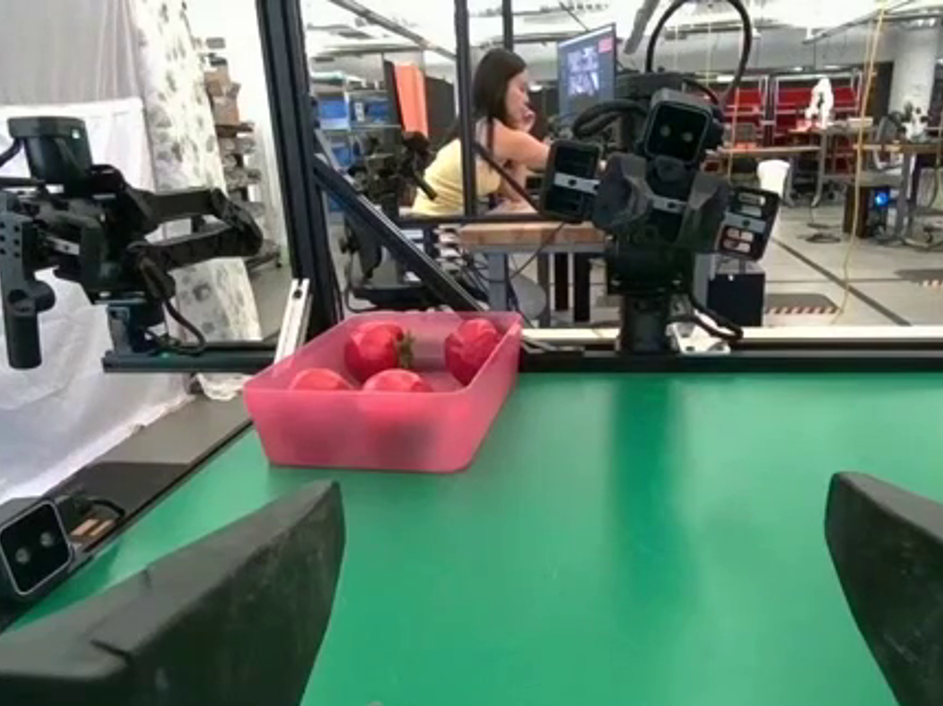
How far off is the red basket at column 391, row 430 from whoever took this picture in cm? 54.6 cm
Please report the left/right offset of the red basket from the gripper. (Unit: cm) left: 9.7 cm
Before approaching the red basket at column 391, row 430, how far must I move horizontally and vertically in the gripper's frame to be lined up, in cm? left: 9.7 cm, down: 16.3 cm
